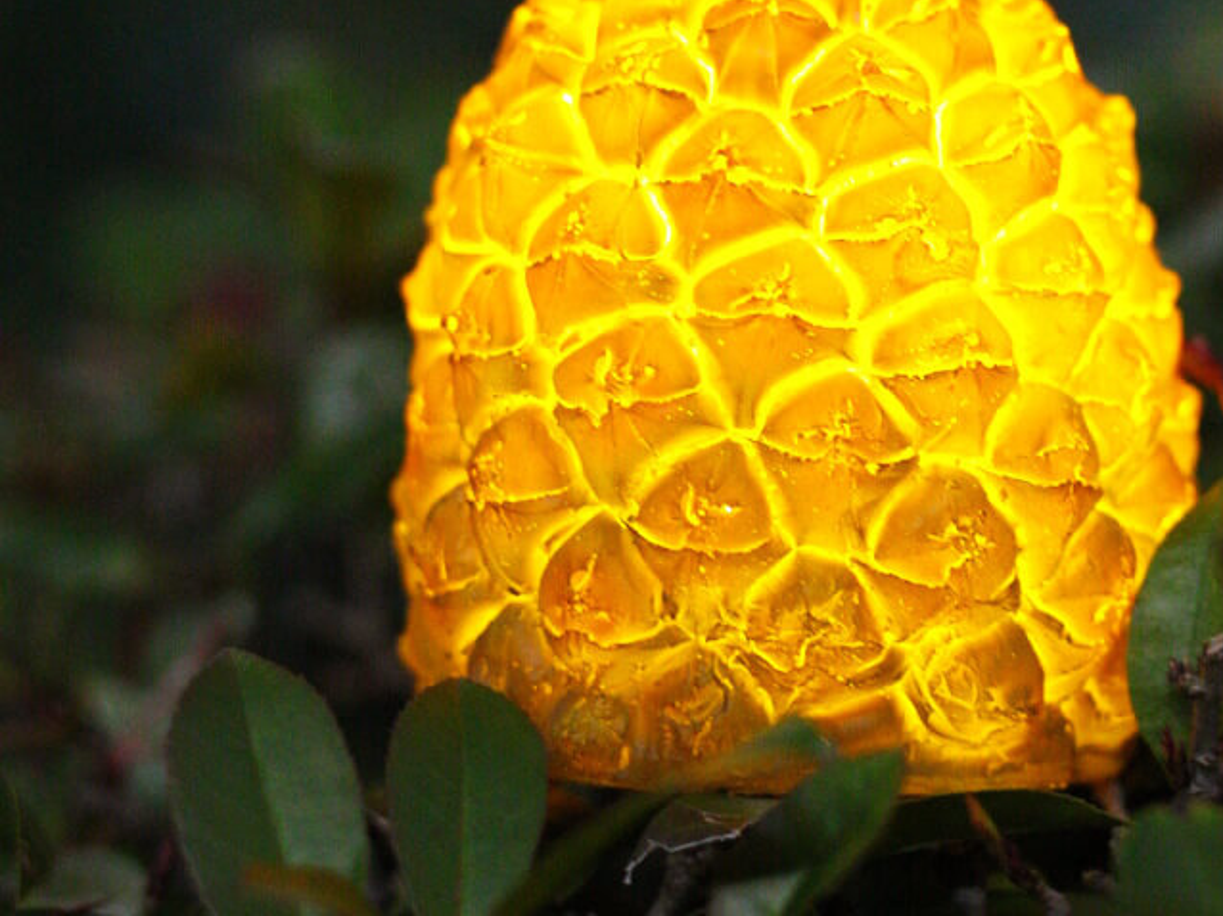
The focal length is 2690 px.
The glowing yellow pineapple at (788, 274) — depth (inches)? approx. 9.8 inches
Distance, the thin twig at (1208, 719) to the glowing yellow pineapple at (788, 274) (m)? approx. 0.055 meters
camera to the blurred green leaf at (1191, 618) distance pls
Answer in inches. approx. 9.8 inches
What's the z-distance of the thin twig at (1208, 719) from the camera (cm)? approx. 23.9 centimeters
